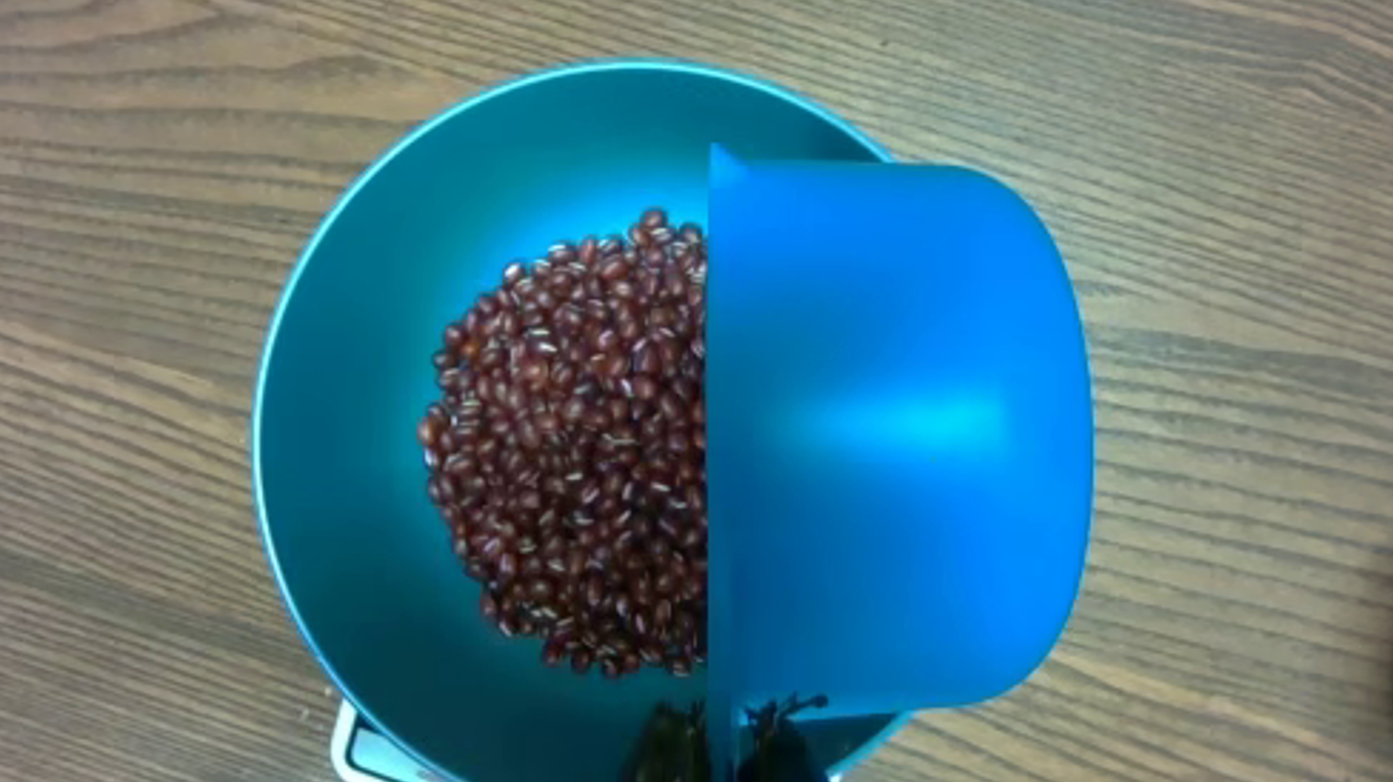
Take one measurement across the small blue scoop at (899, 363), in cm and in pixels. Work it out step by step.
Physical span ≈ 6.1 cm
Edge pixels: (899, 164), (899, 709)
Apparent span = 709 - 164 = 545 px
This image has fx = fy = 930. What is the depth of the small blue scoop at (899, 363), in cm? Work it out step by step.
Distance = focal length * physical span / apparent span = 930 * 6.1 / 545 = 10.4 cm
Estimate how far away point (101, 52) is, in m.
0.30
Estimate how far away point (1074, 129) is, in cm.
30.2
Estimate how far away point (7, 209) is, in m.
0.30
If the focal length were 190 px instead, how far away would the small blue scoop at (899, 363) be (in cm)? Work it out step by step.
Distance = focal length * physical span / apparent span = 190 * 6.1 / 545 = 2.1 cm
